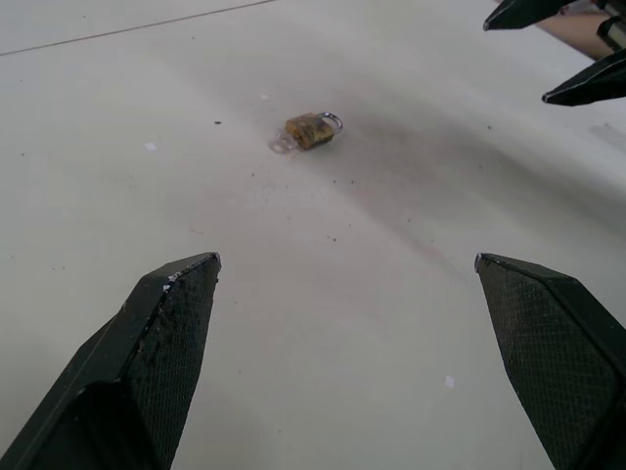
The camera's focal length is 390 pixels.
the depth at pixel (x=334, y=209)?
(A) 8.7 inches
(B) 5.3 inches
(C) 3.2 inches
A
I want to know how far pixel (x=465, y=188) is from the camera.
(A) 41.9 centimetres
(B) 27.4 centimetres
B
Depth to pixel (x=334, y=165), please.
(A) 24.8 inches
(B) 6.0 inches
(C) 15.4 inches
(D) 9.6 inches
D
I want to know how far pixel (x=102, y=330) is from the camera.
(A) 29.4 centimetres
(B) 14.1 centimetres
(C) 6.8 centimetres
C
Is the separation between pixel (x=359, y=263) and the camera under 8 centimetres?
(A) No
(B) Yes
A
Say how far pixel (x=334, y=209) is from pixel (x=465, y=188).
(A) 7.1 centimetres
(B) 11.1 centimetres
B
